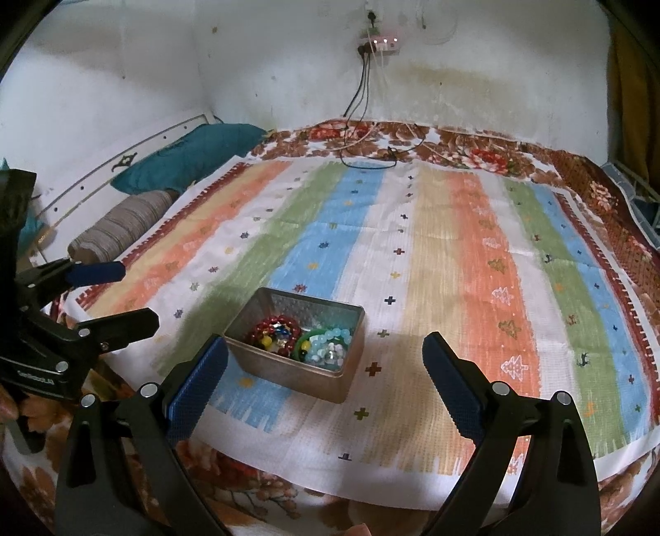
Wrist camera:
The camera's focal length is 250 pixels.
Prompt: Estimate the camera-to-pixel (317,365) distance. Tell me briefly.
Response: It's roughly 295 mm from the lens.

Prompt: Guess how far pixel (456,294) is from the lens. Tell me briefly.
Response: The depth is 358 mm.

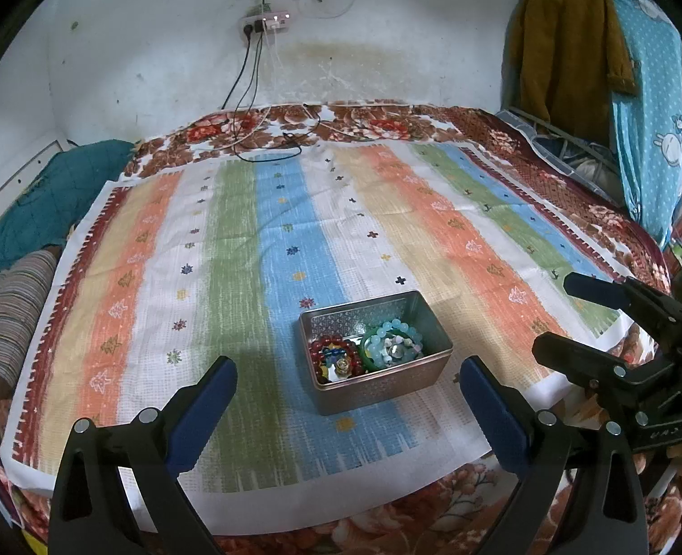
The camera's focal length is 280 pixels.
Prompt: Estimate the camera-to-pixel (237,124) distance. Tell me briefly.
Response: It's roughly 878 mm from the lens.

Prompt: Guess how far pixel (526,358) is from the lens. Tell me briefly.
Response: The depth is 303 mm.

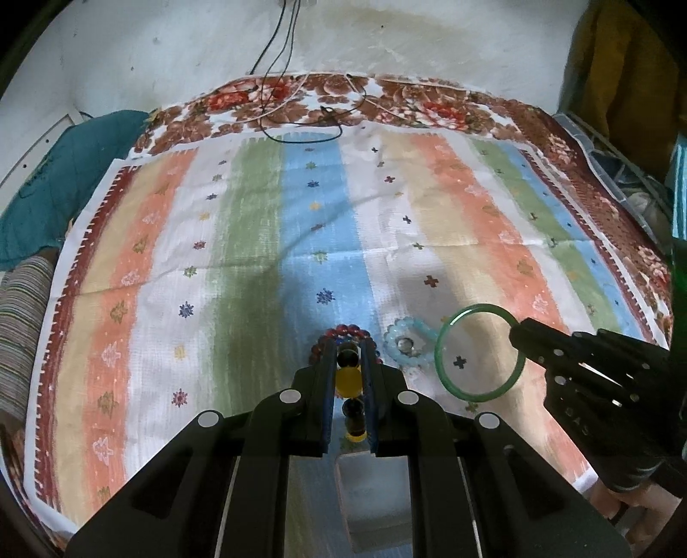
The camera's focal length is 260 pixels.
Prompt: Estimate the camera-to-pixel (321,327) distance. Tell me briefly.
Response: It's roughly 306 mm from the lens.

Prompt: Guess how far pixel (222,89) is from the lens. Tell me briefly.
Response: The depth is 630 mm.

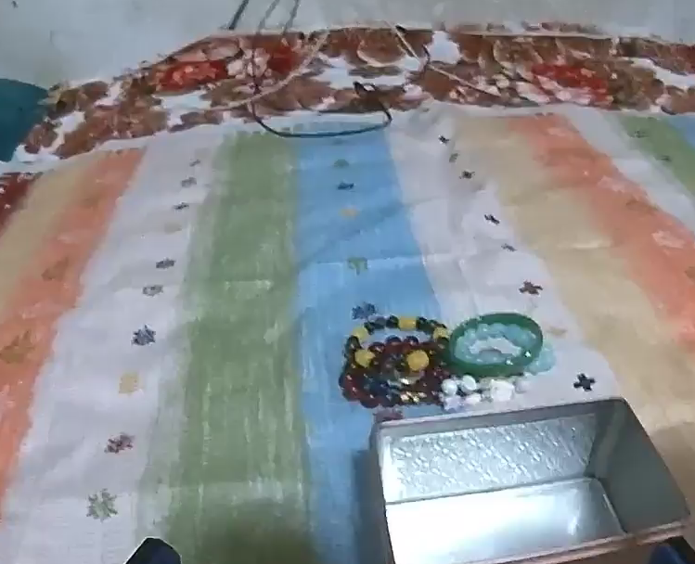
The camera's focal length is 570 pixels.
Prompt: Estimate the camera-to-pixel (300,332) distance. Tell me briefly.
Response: It's roughly 448 mm from the lens.

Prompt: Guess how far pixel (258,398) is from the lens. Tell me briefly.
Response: The depth is 390 mm.

